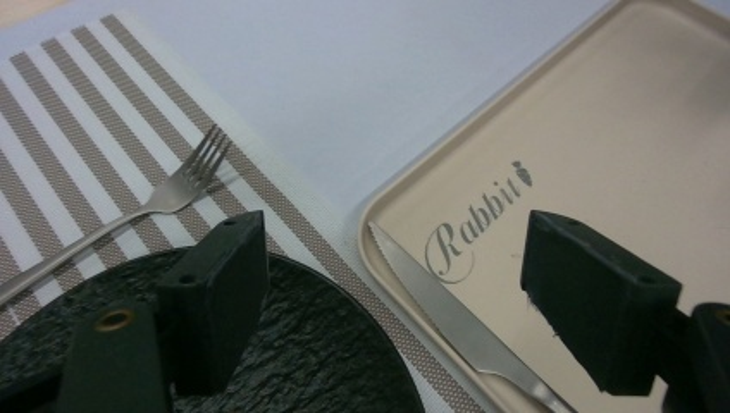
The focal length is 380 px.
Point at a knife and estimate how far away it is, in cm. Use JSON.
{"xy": [488, 355], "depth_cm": 19.3}
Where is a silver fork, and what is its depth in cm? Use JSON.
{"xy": [176, 193], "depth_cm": 23.1}
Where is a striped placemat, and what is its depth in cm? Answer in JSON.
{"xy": [111, 110], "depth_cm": 25.6}
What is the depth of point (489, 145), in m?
0.260
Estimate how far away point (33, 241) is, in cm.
21.2
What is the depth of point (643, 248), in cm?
22.9
